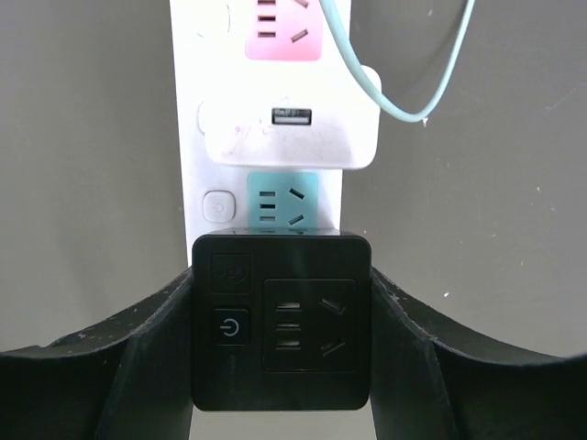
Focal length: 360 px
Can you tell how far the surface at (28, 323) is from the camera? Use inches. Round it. Its depth is about 9 inches.
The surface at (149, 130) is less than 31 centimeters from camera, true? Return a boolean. True
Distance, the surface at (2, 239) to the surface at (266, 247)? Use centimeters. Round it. My estimate is 19 centimeters.
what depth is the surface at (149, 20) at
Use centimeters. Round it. The surface at (149, 20) sits about 18 centimeters away.
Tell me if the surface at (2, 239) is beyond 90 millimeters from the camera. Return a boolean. True
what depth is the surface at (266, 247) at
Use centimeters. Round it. Around 12 centimeters.
